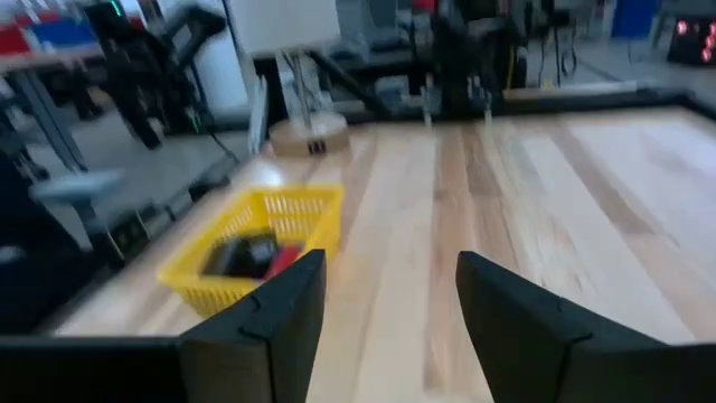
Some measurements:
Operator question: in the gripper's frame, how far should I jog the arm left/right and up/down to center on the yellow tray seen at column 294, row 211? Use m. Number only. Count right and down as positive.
-0.080, 0.091
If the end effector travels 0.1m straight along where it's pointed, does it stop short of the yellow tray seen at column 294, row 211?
Yes.
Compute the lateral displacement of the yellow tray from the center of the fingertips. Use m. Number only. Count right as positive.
-0.080
